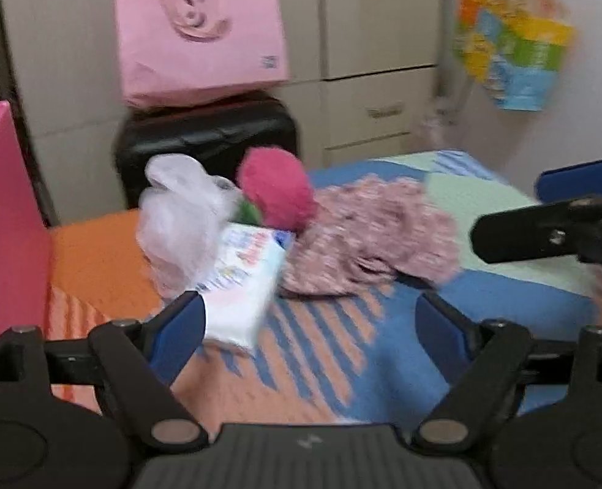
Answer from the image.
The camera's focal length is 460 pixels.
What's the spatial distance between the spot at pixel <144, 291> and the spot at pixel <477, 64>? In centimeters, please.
About 83 centimeters

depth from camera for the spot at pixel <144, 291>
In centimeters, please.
About 25 centimeters

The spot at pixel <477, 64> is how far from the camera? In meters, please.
About 0.83 meters

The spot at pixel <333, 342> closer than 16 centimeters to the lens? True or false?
False

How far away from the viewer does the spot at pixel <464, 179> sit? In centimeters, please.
About 35 centimeters

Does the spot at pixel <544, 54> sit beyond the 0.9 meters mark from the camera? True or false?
False

